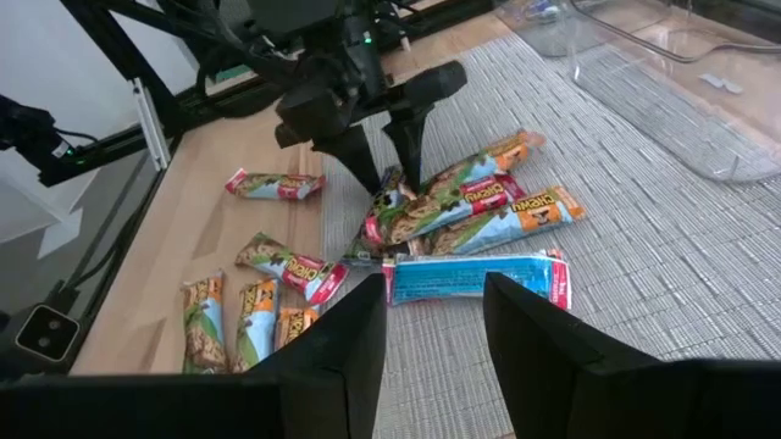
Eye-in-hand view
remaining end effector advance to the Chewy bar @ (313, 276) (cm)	19.2
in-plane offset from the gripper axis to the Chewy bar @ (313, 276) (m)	left by 0.081 and down by 0.101
